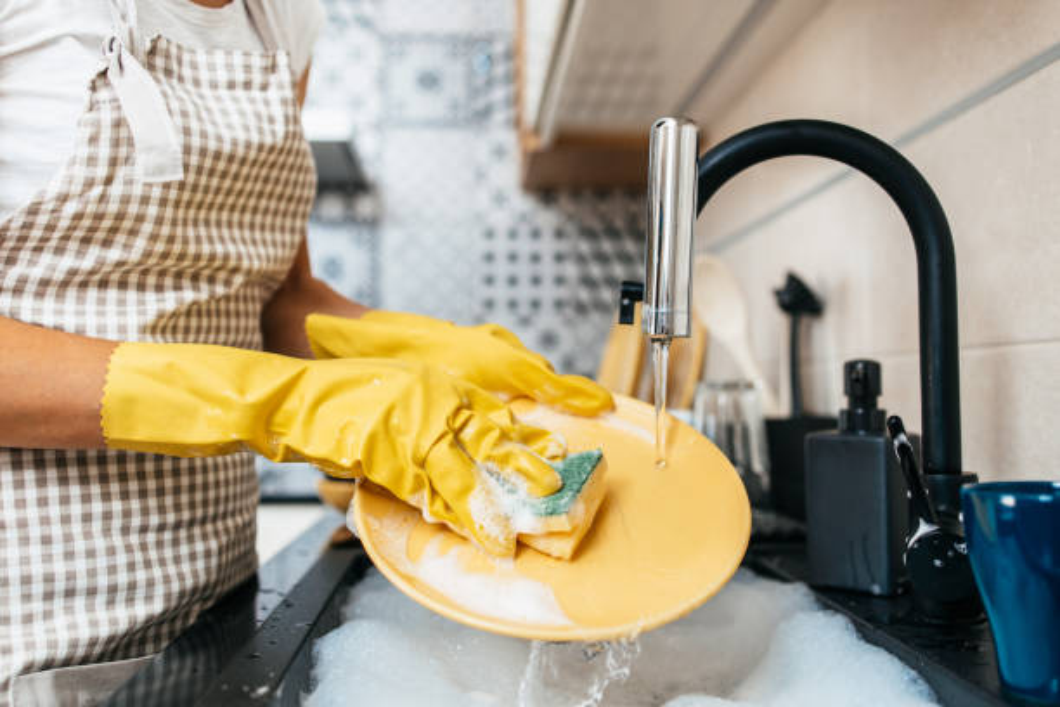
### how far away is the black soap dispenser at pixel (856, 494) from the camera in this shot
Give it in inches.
26.6

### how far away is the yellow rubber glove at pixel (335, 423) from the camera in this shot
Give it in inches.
24.3

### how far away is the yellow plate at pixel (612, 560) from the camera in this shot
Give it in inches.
23.6

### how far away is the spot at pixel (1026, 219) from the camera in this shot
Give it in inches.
26.8

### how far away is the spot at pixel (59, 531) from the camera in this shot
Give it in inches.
25.4

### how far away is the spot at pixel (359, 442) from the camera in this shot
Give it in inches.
23.9

